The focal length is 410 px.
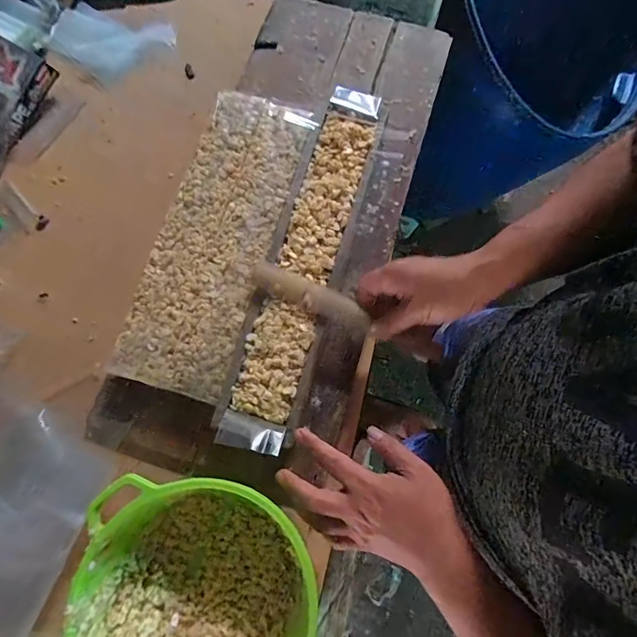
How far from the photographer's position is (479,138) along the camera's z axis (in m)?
0.89

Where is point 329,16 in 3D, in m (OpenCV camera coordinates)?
(0.015, -0.432, 0.593)

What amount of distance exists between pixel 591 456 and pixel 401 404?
1.02 m

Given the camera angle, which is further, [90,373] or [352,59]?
[352,59]

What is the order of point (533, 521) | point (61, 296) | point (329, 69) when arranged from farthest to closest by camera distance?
1. point (329, 69)
2. point (61, 296)
3. point (533, 521)

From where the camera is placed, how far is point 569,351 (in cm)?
28.4

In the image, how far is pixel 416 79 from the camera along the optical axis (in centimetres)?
56.9

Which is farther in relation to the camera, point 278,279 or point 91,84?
point 91,84

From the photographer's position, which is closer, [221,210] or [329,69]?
[221,210]

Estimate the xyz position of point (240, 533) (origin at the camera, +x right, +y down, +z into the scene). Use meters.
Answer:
(-0.083, 0.228, 0.439)

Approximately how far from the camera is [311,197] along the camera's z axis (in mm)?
486

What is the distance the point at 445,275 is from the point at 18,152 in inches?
22.29

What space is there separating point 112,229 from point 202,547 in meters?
0.40

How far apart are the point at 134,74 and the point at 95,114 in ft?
0.27

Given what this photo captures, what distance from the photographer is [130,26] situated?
0.60m

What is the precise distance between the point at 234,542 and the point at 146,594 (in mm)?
92

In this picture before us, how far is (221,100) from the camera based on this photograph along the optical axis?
0.52 meters

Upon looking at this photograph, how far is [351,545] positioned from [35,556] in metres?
0.35

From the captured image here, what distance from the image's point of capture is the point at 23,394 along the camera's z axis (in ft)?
1.56

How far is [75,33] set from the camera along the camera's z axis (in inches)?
23.18

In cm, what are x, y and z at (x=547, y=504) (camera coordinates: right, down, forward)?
(14.3, 11.6, 25.9)

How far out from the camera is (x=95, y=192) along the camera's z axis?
0.54 metres

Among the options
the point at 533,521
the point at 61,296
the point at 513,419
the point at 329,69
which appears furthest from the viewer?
the point at 329,69
